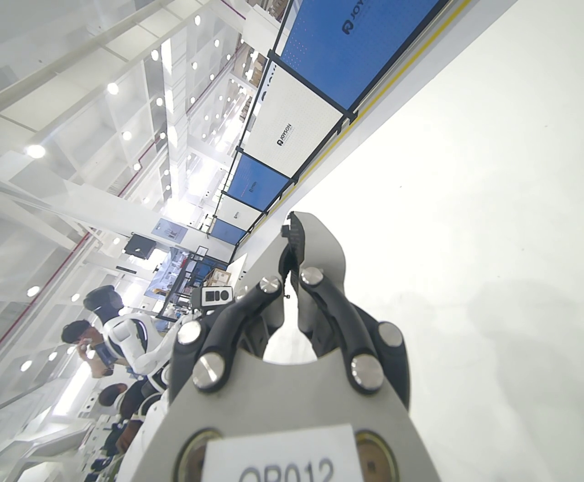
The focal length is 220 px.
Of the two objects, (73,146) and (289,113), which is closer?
(289,113)

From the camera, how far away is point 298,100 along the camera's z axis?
2.267m

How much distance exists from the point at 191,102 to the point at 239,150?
561.0 cm

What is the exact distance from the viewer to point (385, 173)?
38.2cm

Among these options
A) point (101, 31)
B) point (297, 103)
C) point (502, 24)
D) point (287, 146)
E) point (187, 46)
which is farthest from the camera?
point (187, 46)

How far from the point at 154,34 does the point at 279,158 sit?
5579 millimetres

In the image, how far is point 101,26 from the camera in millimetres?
4707

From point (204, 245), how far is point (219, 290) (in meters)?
5.319

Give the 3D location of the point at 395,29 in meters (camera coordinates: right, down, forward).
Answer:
(0.814, -1.641, 1.667)

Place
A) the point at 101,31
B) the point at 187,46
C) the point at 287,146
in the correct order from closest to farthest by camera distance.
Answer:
the point at 287,146 → the point at 101,31 → the point at 187,46

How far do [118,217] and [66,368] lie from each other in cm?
402.4

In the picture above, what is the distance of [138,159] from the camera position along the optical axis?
6466mm

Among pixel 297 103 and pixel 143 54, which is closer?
pixel 297 103

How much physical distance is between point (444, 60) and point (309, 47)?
1158 mm

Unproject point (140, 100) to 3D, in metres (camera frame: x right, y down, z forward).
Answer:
(-4.410, -3.739, 5.787)

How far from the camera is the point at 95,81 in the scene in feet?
14.801

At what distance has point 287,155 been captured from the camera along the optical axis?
2.940 metres

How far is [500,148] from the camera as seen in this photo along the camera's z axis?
0.223m

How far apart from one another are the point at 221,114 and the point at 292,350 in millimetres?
8123

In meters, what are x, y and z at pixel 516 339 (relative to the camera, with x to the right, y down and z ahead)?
(0.166, 0.081, 0.154)

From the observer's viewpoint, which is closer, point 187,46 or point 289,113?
point 289,113

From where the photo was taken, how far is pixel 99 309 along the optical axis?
142.0 cm

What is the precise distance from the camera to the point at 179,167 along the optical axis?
6657mm
